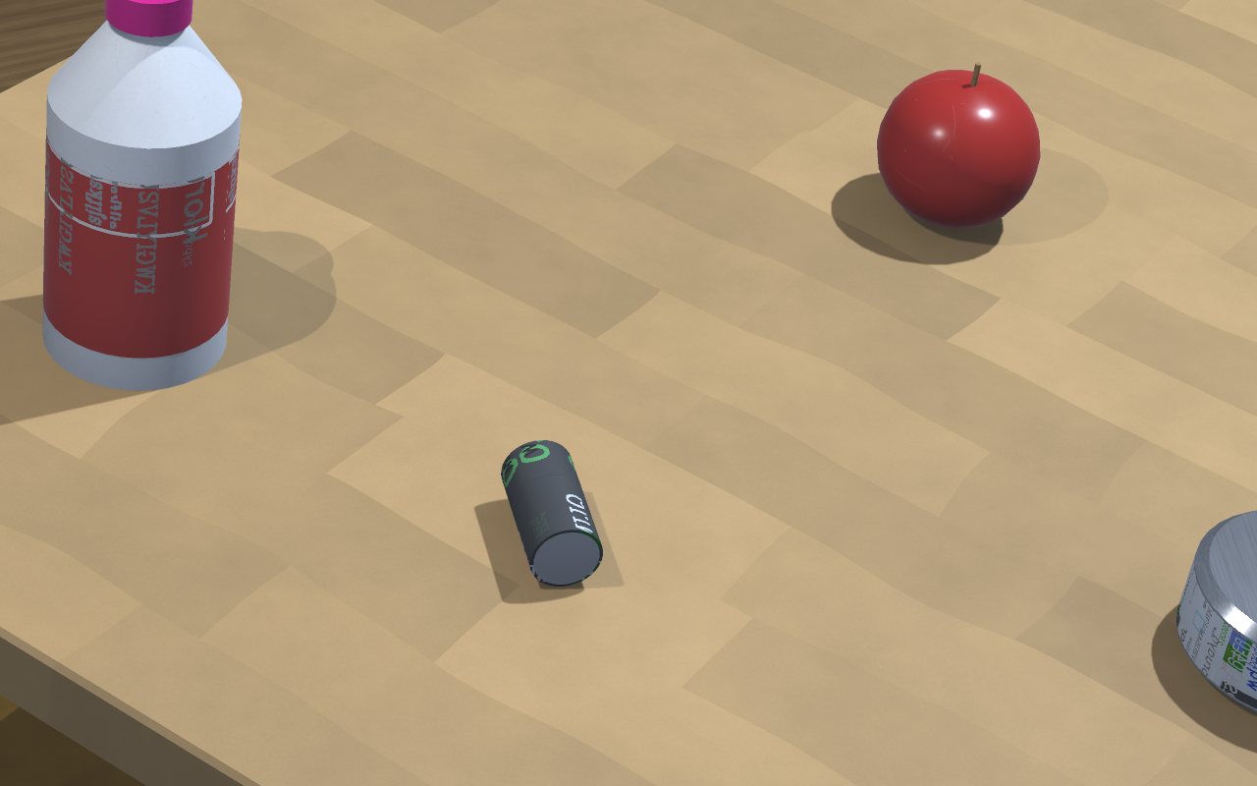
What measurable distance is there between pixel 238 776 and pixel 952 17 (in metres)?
0.612

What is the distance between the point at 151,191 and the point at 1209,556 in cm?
39.1

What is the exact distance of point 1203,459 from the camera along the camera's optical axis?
1.135m

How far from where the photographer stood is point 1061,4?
1414 mm

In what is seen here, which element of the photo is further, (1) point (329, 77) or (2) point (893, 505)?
(1) point (329, 77)

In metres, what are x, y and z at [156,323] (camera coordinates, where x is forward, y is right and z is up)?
(1.063, -0.170, 0.025)

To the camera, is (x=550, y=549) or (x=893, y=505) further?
(x=893, y=505)

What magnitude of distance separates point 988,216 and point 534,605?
0.311 m

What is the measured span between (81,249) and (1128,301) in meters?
0.435

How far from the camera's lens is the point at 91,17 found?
2216 millimetres

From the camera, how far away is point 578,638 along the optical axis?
39.53 inches

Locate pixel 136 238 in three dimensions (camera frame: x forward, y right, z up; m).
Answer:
(1.039, -0.174, 0.055)

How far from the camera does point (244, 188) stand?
1195 mm

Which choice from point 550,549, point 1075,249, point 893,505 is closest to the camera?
point 550,549

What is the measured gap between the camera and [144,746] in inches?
37.44

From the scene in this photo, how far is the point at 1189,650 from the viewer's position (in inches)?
40.61

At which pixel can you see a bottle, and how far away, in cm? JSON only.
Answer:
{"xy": [139, 201], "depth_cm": 103.0}

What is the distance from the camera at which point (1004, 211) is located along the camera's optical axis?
1223 millimetres
